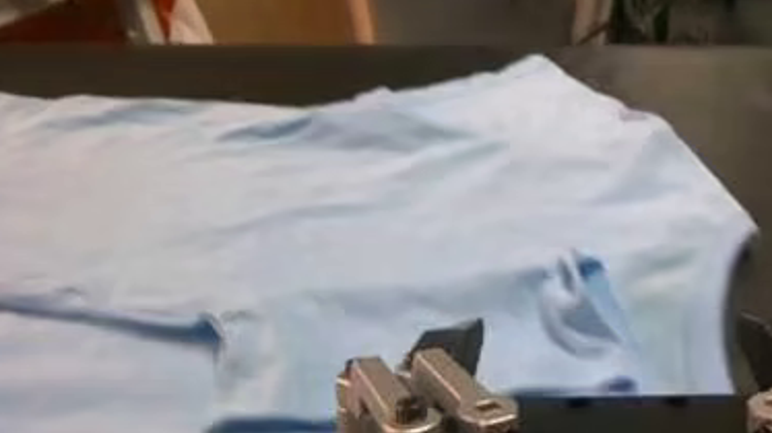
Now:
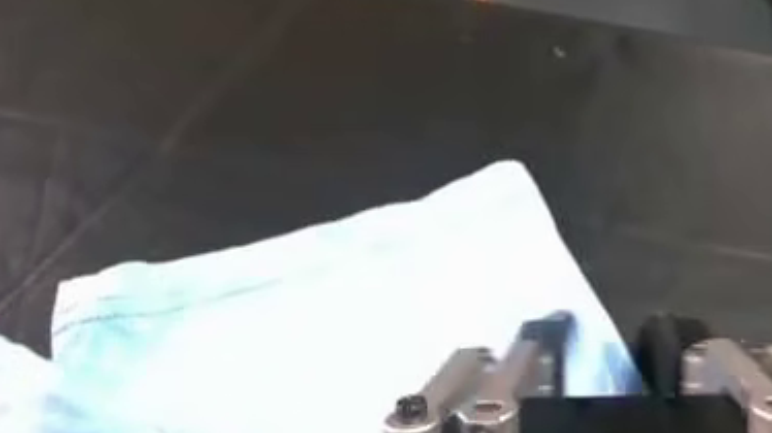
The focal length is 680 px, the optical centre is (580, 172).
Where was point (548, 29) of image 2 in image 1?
[433, 50]
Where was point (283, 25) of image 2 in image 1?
[271, 66]
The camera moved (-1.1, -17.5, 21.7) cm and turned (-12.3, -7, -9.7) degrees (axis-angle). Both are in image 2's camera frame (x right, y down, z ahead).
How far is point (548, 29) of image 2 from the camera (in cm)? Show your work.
In image 1: (433, 50)
Lens distortion: small
With the camera's turn undone = (433, 50) rotated by (12.3, 7, 9.7) degrees = (547, -123)
Shift in y = -123 − 29 = -152 px
Pixels from centre = -123 − 172 = -295 px
Depth = (focal length × move down − pixels from centre × move ahead) ÷ shift = (680 × (-17.5) − (-295) × 21.7) ÷ (-152) = (-11900 − (-6401.5)) ÷ (-152) = -5498.5 ÷ (-152) = 36.2 cm
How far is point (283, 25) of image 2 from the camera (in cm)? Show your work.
In image 1: (271, 66)
Lens distortion: small
With the camera's turn undone = (271, 66) rotated by (12.3, 7, 9.7) degrees = (385, -128)
Shift in y = -128 − 25 = -153 px
Pixels from centre = -128 − 172 = -300 px
Depth = (focal length × move down − pixels from centre × move ahead) ÷ shift = (680 × (-17.5) − (-300) × 21.7) ÷ (-153) = (-11900 − (-6510)) ÷ (-153) = -5390 ÷ (-153) = 35.2 cm
